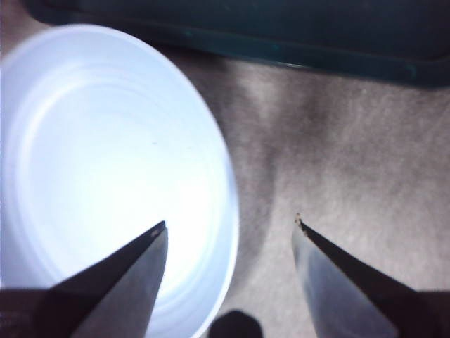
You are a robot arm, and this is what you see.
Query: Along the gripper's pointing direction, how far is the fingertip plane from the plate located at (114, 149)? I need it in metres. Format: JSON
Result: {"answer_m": 0.089}
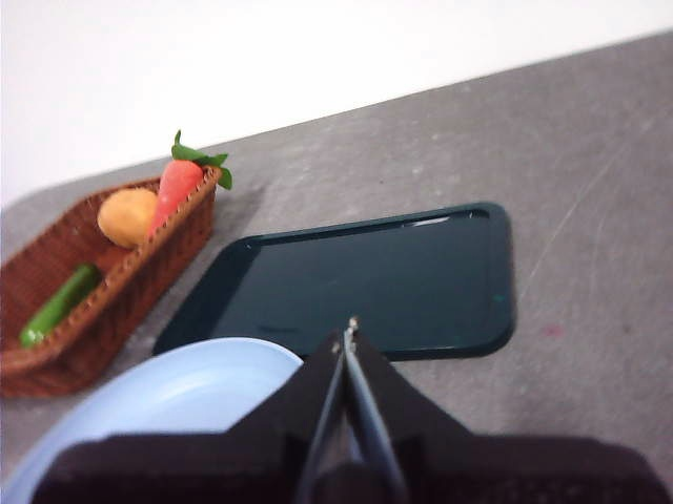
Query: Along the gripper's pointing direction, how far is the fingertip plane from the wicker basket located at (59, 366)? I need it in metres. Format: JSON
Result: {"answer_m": 0.170}
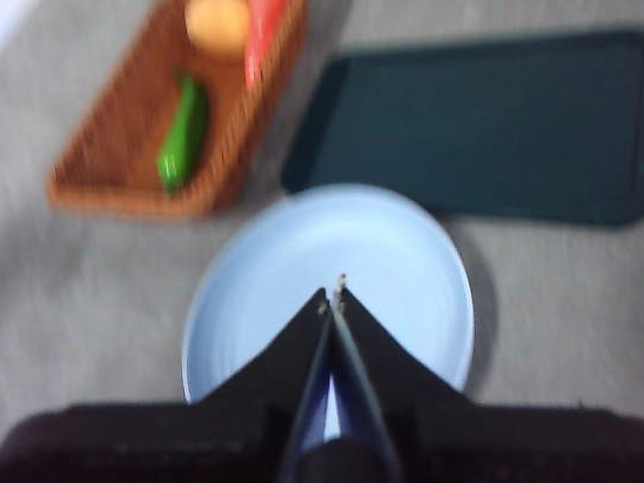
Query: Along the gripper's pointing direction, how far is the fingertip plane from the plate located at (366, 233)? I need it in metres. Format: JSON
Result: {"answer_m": 0.243}
